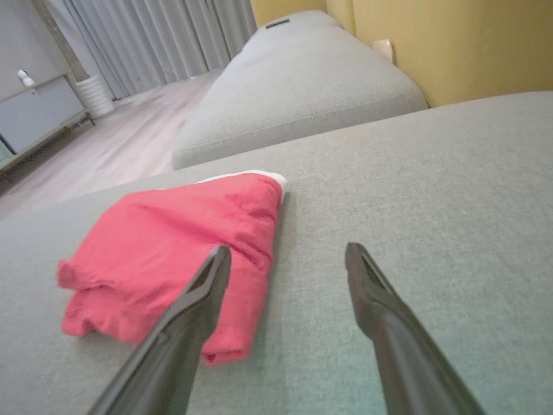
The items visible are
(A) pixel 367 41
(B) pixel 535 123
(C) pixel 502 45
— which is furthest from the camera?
(A) pixel 367 41

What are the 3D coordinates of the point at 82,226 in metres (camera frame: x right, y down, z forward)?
(-0.235, 0.023, 0.344)

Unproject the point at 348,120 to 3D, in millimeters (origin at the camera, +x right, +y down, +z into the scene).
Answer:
(138, -166, 557)

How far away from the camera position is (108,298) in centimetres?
17.2

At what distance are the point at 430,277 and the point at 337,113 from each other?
1.475ft

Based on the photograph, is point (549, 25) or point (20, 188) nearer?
point (549, 25)

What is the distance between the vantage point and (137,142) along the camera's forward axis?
6.584 feet

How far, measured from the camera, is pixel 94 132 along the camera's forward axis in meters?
2.656

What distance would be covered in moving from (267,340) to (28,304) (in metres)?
0.235

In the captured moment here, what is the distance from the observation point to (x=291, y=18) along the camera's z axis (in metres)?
1.968

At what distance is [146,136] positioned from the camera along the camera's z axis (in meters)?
2.061

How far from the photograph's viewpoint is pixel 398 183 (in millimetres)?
247

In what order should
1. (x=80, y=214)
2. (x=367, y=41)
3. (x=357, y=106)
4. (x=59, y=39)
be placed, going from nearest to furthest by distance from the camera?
(x=80, y=214) → (x=357, y=106) → (x=367, y=41) → (x=59, y=39)

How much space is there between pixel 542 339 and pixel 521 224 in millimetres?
83

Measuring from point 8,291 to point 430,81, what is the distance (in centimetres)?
73.9

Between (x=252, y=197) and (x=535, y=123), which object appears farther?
(x=535, y=123)

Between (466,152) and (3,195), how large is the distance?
2639 millimetres

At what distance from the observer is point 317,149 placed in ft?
1.137

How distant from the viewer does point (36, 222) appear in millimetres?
405

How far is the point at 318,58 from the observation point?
804 millimetres

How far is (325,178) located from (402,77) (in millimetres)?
456

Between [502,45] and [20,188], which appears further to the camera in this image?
[20,188]

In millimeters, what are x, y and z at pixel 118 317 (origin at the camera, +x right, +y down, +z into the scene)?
(-90, 63, 158)
